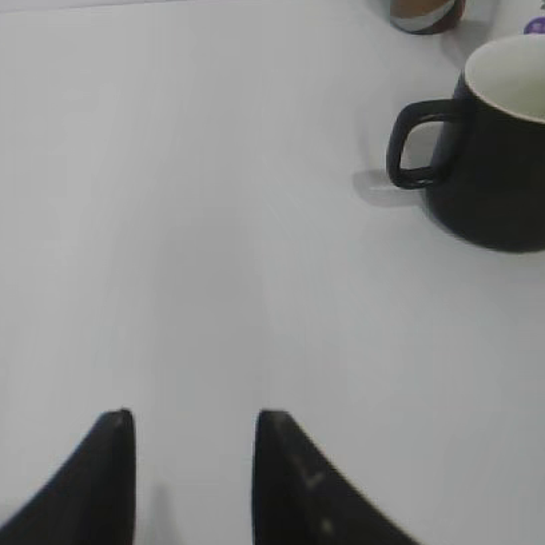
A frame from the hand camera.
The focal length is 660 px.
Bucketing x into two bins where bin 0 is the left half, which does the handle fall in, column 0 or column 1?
Column 1.

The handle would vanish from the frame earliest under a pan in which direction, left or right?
Left.

